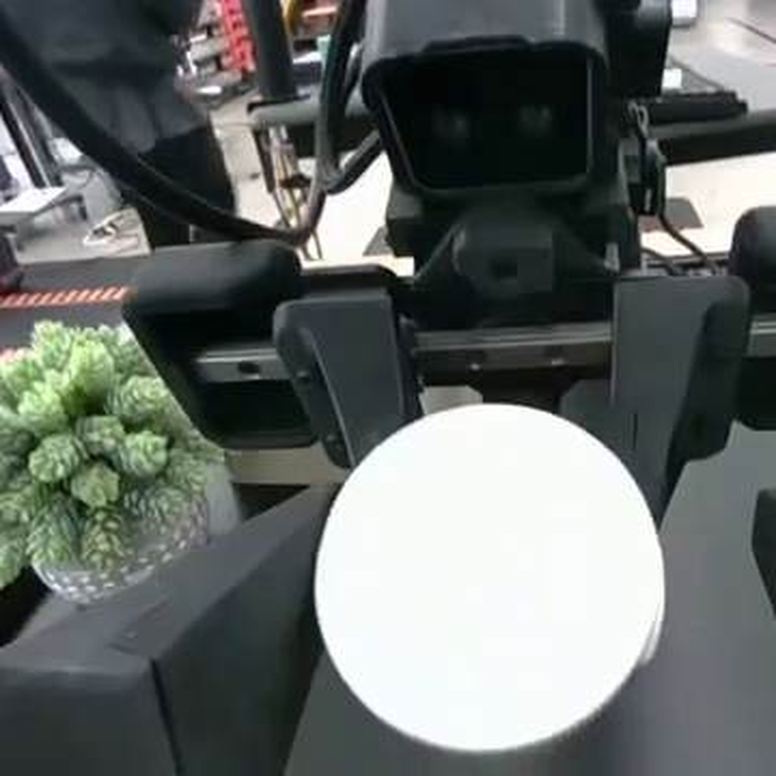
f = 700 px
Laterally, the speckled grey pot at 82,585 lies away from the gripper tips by 22.0 centimeters left.
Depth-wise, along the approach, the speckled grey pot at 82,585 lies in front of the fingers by 20.4 centimeters.
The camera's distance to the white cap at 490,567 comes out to 8.8 centimeters.
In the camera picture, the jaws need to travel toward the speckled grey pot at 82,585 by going down.
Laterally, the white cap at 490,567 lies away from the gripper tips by 1.0 centimeters left.
